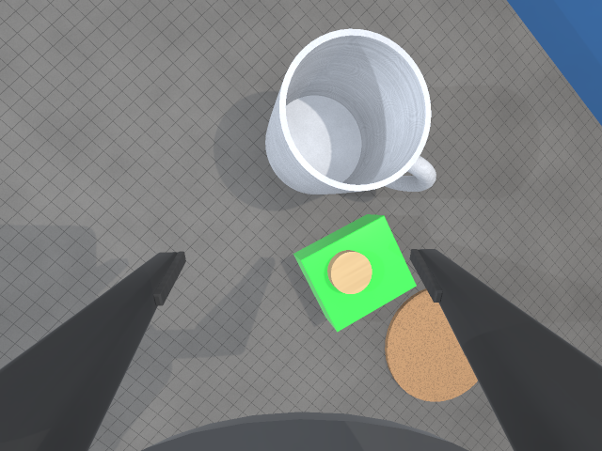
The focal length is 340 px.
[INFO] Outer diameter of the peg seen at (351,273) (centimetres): 3
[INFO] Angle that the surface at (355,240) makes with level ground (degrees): 0
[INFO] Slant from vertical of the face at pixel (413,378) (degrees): 90
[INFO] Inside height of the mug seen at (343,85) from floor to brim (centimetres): 8
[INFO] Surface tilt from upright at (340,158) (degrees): 90
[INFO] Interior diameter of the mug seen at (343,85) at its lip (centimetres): 7
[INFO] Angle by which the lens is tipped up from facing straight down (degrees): 11
